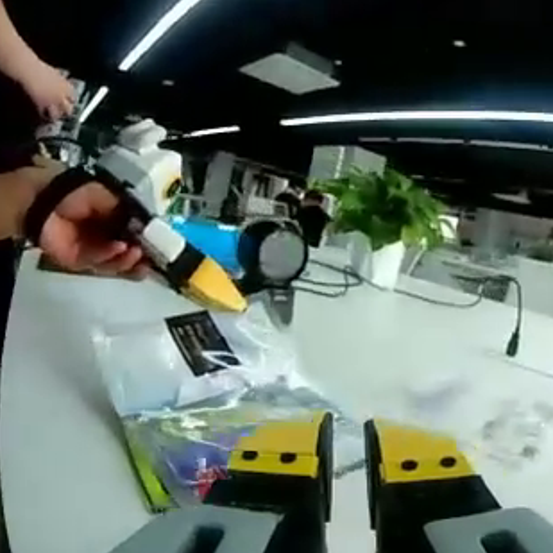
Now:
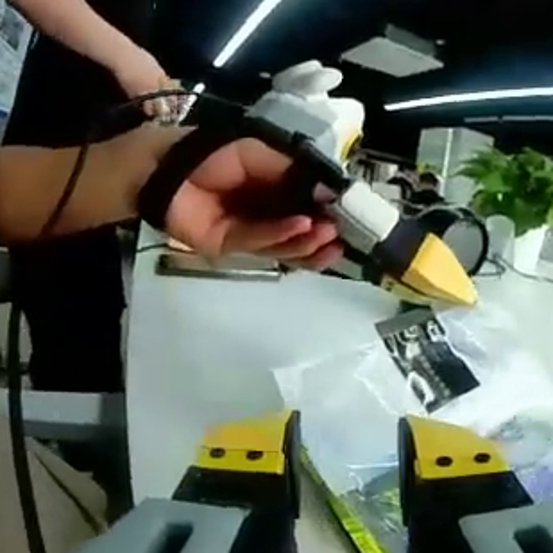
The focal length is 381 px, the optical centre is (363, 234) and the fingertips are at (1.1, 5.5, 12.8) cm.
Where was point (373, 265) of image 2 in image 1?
[171, 279]
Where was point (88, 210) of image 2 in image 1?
out of view
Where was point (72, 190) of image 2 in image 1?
out of view
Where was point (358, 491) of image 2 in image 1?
[143, 424]
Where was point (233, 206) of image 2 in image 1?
[82, 232]
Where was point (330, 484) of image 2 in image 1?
[125, 419]
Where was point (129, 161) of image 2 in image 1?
[19, 193]
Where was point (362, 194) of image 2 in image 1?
[158, 227]
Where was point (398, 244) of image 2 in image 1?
[183, 264]
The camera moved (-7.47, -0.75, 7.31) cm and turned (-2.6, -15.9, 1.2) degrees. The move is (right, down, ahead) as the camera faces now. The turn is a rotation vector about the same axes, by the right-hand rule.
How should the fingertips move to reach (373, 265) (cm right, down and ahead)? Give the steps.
Match in image 1: (171, 279)
Lens distortion: too large to triangulate
Depth ≈ 22.9 cm
Right of the camera = (x − centre x) × depth ÷ focal length = (373 − 363) × 22.9 ÷ 381 = 0.6 cm
Down from the camera = (y − centre y) × depth ÷ focal length = (265 − 234) × 22.9 ÷ 381 = 1.9 cm
From the fingertips = (right, down, depth) − fingertips = (0.6, 1.9, 22.9) − (1.1, 5.5, 12.8) = (-0.5, -3.6, 10.1) cm
Would closing now pinch that exact spot? no
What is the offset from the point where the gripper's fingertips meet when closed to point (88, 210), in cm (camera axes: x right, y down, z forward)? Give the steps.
Match in image 1: out of view, so can't triangulate
Depth ≈ 20.9 cm
Right of the camera ≈ -18.7 cm
Down from the camera ≈ -1.7 cm
From the fingertips = (right, down, depth) − fingertips = (-18.7, -1.7, 20.9) − (1.1, 5.5, 12.8) = (-19.8, -7.2, 8.1) cm
Would closing now pinch that exact spot? no
